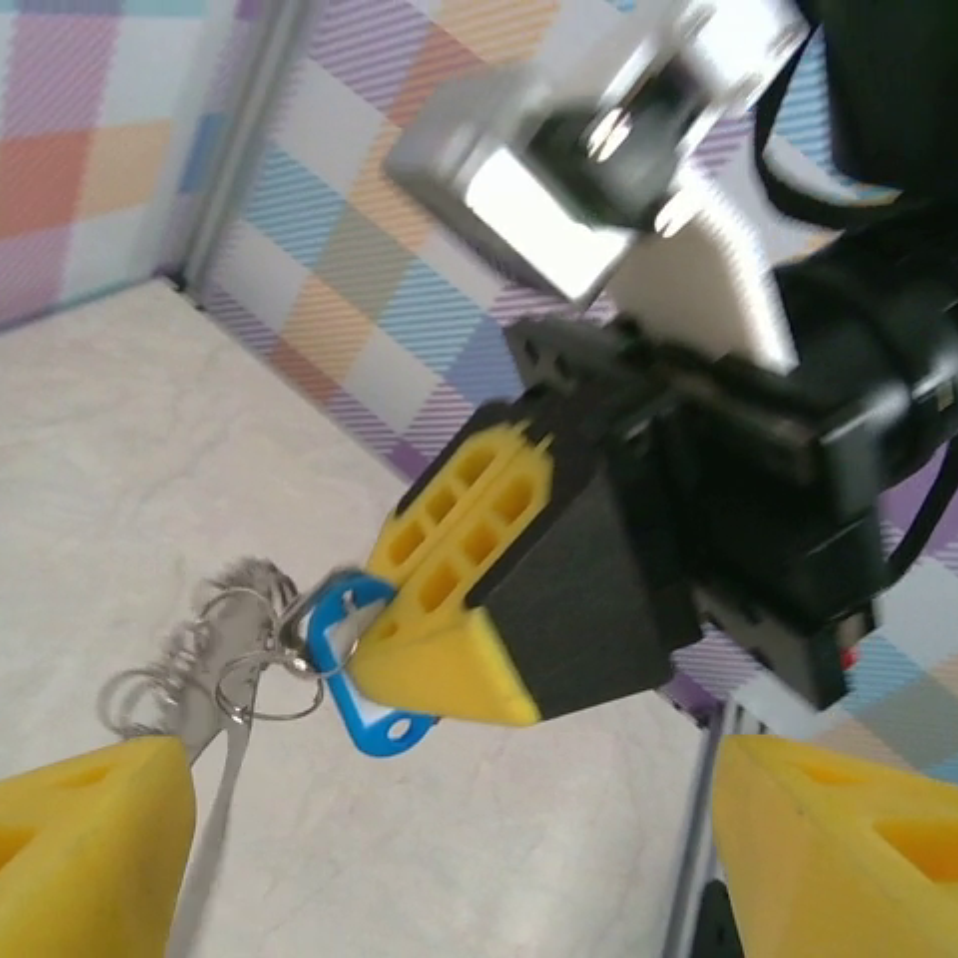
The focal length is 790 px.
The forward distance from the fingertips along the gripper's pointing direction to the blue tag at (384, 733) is 0.068 metres.
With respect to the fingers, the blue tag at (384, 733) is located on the left.
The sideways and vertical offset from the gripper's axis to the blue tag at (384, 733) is 0.015 metres left and 0.058 metres down.
